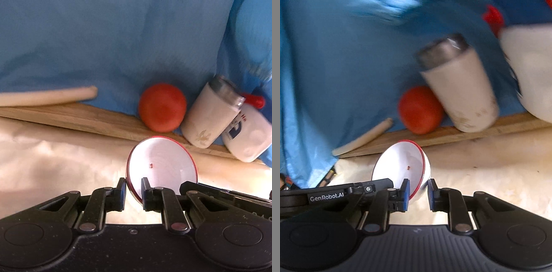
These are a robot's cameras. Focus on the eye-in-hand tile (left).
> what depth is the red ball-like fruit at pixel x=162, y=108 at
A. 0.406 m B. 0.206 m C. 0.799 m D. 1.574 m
B. 0.206 m
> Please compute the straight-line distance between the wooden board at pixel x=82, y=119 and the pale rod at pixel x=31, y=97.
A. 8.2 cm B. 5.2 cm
A. 8.2 cm
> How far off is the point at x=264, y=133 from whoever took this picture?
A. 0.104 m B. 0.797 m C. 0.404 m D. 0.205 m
D. 0.205 m
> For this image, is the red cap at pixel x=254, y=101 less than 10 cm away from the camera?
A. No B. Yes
A. No
